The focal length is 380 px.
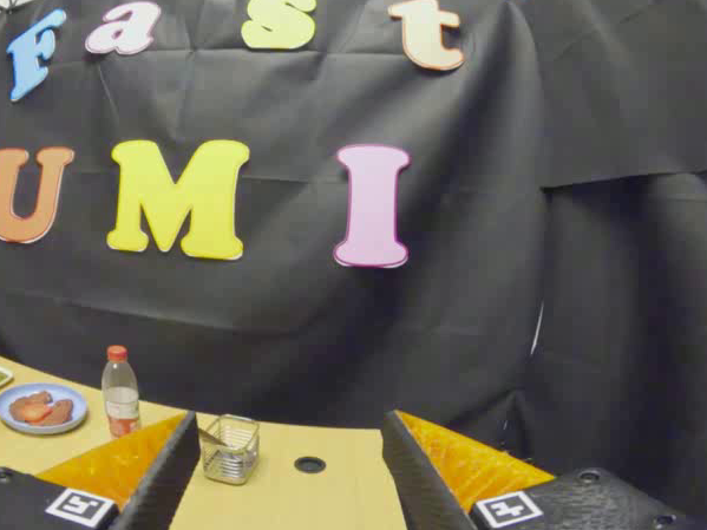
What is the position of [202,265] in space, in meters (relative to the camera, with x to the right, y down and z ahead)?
(-0.343, 0.002, 0.821)

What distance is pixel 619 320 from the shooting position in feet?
2.013

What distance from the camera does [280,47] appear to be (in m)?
0.780

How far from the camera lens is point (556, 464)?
650mm

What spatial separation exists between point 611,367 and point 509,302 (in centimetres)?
32.8

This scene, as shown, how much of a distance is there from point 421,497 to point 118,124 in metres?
1.027

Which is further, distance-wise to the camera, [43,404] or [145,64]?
[145,64]

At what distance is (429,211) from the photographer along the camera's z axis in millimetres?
847

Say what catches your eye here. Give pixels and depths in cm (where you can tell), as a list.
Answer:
- blue plate (41,409): 49.2 cm
- bottle (119,391): 49.4 cm
- small wire basket (229,449)

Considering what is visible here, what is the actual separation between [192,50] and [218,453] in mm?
1032

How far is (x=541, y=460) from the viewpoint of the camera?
2.292ft

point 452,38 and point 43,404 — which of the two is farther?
point 452,38

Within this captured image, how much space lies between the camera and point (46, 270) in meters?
0.761

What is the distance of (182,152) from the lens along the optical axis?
2.585ft

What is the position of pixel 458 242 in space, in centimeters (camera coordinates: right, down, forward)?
(24.6, -5.7, 86.3)

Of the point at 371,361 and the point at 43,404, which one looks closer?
the point at 43,404

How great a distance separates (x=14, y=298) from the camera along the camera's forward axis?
0.736 meters

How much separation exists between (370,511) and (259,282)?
0.591 metres
